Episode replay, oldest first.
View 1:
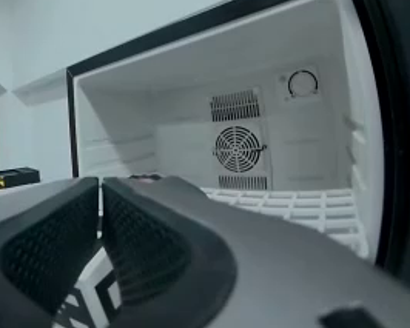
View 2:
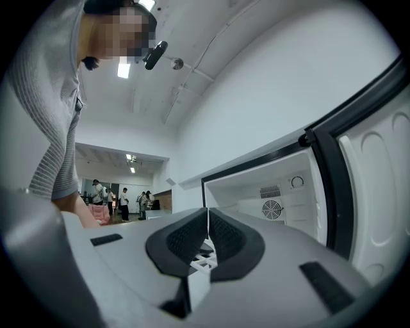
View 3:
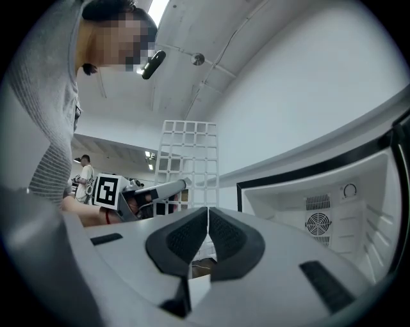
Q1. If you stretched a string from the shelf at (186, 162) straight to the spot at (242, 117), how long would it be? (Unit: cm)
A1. 176.3

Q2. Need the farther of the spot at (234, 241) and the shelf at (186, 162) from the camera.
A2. shelf at (186, 162)

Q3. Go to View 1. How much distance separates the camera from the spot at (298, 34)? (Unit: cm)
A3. 24.7

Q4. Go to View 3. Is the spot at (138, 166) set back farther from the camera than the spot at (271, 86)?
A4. Yes

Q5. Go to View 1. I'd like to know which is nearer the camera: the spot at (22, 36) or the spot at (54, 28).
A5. spot at (54, 28)

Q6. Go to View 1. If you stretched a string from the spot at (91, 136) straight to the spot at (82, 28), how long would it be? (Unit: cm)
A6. 102.9

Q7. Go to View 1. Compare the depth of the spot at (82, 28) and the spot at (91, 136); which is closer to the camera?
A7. spot at (91, 136)

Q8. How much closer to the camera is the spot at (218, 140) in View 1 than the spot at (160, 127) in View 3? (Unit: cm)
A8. 179.6

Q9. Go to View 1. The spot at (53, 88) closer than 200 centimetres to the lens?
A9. Yes

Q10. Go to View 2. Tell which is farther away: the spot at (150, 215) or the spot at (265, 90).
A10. spot at (150, 215)

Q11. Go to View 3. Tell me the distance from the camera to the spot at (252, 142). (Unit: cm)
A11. 94.6

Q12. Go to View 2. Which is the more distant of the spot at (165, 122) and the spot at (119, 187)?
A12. spot at (119, 187)

